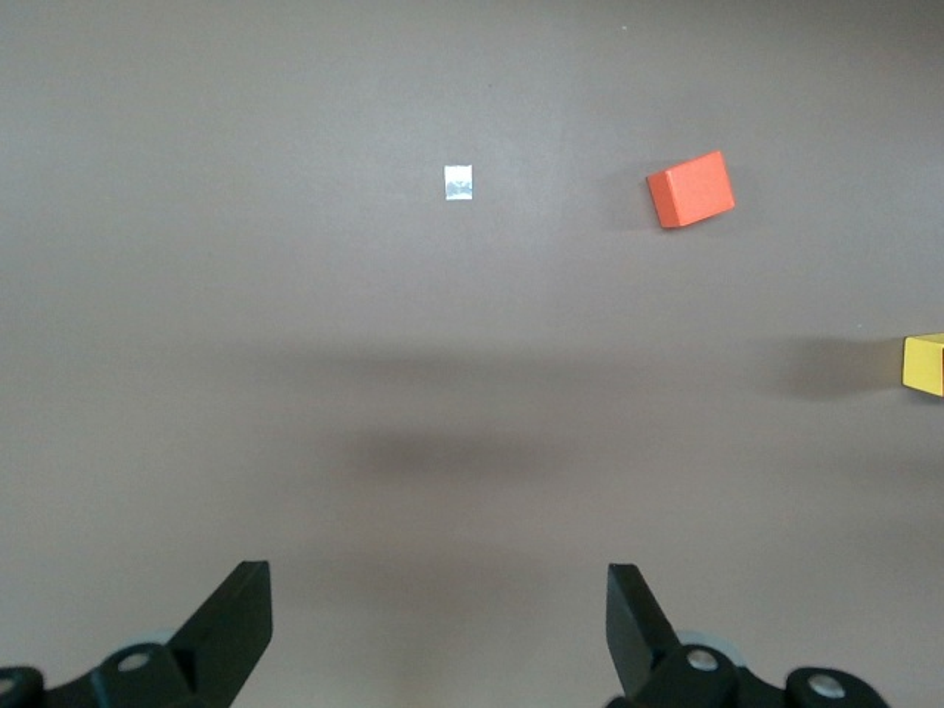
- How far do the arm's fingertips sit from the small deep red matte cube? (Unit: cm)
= 41.9
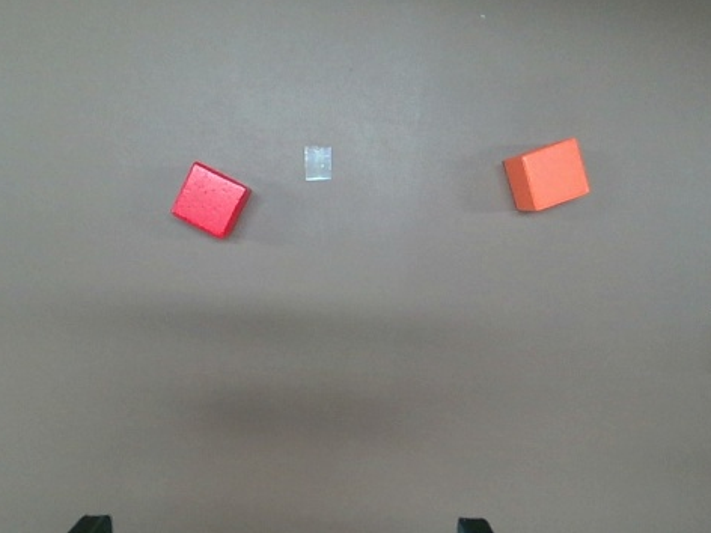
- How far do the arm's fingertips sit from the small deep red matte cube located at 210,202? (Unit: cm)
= 37.4
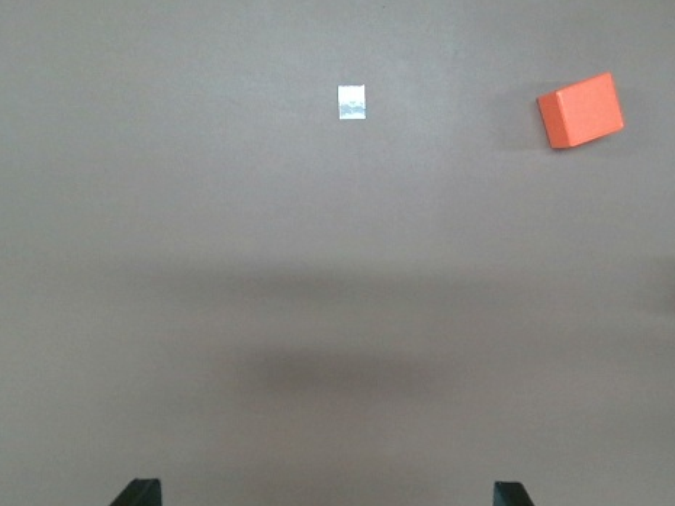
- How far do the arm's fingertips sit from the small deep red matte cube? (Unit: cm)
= 42.1
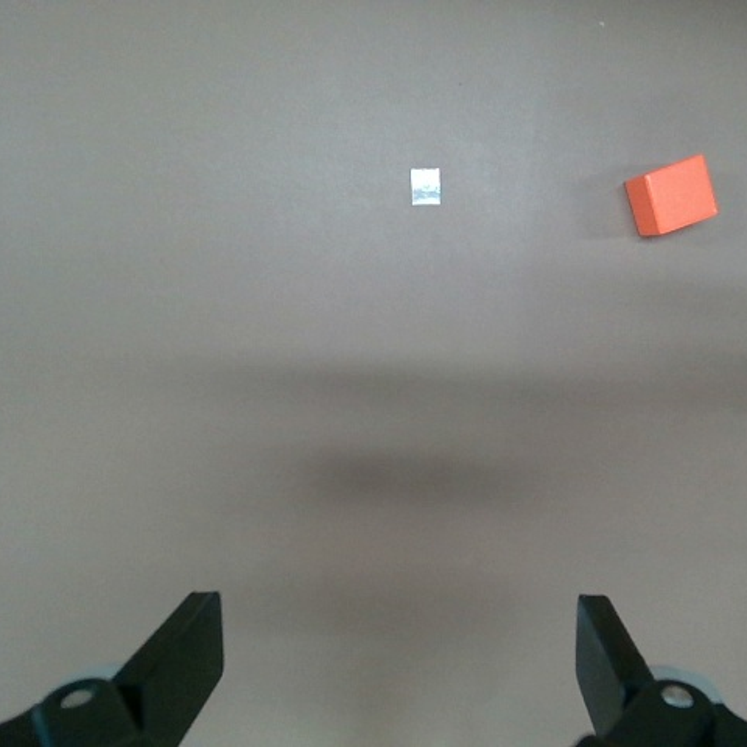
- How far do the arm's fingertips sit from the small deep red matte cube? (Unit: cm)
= 42.1
